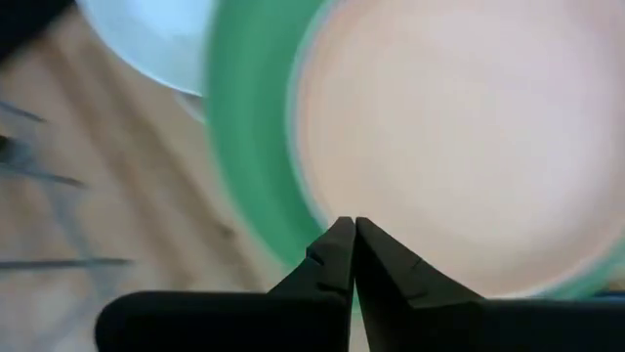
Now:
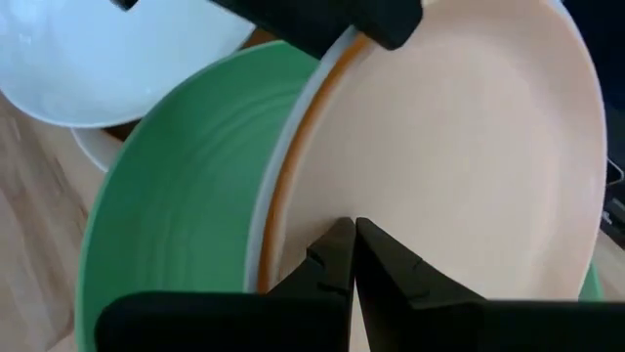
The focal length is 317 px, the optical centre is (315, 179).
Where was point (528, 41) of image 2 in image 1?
out of view
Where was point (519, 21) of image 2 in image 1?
out of view
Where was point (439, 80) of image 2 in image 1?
out of view
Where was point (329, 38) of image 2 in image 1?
moved
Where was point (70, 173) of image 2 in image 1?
[160, 139]
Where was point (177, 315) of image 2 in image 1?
on the gripper
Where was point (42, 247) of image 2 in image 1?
[138, 213]
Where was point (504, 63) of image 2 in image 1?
out of view
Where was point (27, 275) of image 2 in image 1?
[127, 240]
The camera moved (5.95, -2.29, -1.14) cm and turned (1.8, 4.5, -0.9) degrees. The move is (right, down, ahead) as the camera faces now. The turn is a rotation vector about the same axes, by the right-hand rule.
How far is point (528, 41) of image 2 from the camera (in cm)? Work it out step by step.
Same point in image 1: out of view, so can't triangulate
Depth: about 13.5 cm
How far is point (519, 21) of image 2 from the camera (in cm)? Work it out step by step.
Same point in image 1: out of view, so can't triangulate
Depth: about 12.7 cm
